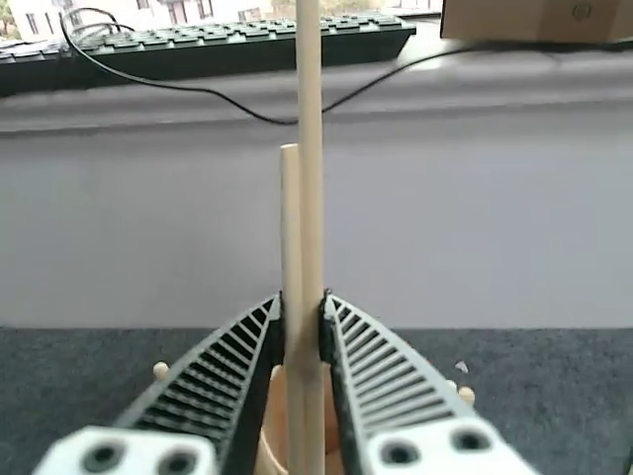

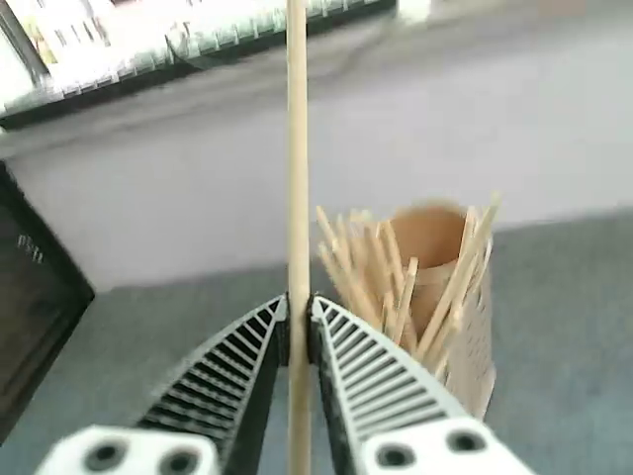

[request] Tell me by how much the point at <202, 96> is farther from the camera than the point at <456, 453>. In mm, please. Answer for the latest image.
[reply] 442 mm, approximately.
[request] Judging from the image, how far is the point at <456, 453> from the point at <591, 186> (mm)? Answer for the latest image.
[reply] My estimate is 599 mm.
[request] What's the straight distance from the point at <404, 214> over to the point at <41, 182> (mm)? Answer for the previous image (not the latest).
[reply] About 335 mm, straight-line.
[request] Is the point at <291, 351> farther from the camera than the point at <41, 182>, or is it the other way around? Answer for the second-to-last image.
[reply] the point at <41, 182>
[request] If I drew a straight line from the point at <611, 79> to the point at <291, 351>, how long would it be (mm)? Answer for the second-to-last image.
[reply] My estimate is 331 mm.
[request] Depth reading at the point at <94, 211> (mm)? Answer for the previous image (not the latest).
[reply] Somewhere near 426 mm.
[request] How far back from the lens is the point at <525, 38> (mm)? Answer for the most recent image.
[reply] I'd estimate 463 mm.
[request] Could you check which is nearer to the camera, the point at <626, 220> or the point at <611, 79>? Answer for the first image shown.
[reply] That's the point at <611, 79>.
